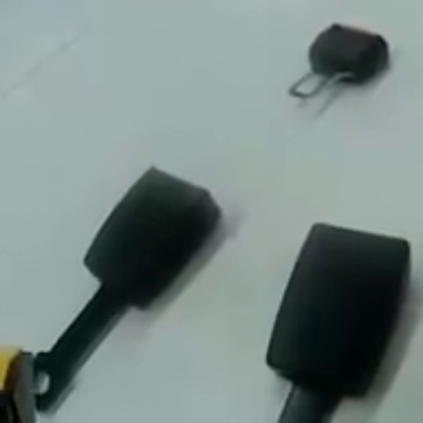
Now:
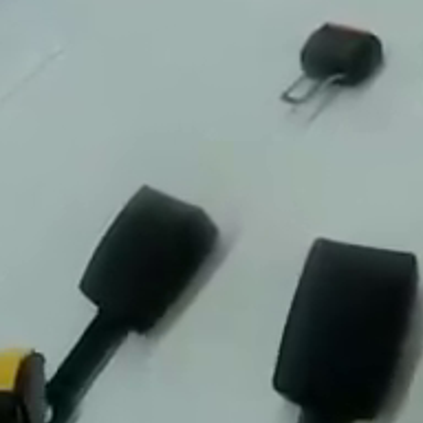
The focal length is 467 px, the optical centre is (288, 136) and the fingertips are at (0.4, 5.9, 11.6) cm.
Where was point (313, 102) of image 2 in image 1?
[321, 97]
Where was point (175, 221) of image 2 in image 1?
[180, 203]
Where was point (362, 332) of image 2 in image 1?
[355, 313]
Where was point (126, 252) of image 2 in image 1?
[131, 231]
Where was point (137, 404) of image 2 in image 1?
[133, 375]
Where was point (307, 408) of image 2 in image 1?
[298, 384]
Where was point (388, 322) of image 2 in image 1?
[381, 304]
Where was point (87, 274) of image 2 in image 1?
[91, 250]
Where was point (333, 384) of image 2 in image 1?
[325, 362]
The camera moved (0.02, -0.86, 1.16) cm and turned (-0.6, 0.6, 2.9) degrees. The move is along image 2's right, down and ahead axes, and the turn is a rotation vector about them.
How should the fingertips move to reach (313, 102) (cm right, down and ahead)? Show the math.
Match in image 1: (321, 97)
Lens distortion: small
Without the rotation = (321, 97) rotated by (0.6, -0.6, -2.9) degrees = (314, 91)
Shift in y = 91 - 102 = -11 px
Pixels from centre = 91 - 136 = -45 px
Depth = (focal length * move down - pixels from centre * move ahead) / shift = (467 * (-0.86) - (-45) * 1.16) / (-11) = (-401.62 - (-52.2)) / (-11) = -349.42 / (-11) = 31.8 cm
Right of the camera = (x - centre x) * depth / focal length = (313 - 288) * 31.8 / 467 = 1.7 cm
Down from the camera = (y - centre y) * depth / focal length = (102 - 136) * 31.8 / 467 = -2.3 cm
From the fingertips = (right, down, depth) - fingertips = (1.7, -2.3, 31.8) - (0.4, 5.9, 11.6) = (1.3, -8.2, 20.2) cm
If I closed now, would that point be between the fingertips? no
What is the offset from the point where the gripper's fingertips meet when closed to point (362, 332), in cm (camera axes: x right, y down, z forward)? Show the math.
Match in image 1: (355, 313)
Lens distortion: too large to triangulate
Depth: about 17.5 cm
Right of the camera: about 3.0 cm
Down from the camera: about 7.9 cm
From the fingertips = (right, down, depth) - fingertips = (3.0, 7.9, 17.5) - (0.4, 5.9, 11.6) = (2.6, 2.0, 5.9) cm
If I closed now, would that point be between the fingertips? no
